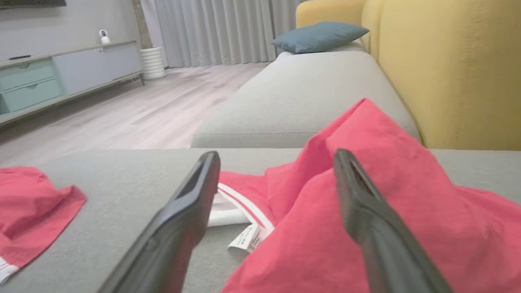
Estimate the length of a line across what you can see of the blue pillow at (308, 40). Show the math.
Physical size: about 50.7 cm
Edge pixels: (280, 48), (361, 26)
Size in the image = sqrt((361 - 280)^2 + (48 - 26)^2) = 84 px
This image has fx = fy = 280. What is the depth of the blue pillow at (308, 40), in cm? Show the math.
Depth = focal length * physical size / size in the image = 280 * 50.7 / 84 = 169.0 cm
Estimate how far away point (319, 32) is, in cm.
171.4
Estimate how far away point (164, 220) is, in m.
0.075
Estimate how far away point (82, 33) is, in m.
2.782
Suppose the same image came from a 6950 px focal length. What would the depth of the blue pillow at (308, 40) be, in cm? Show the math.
Depth = focal length * physical size / size in the image = 6950 * 50.7 / 84 = 4194.8 cm
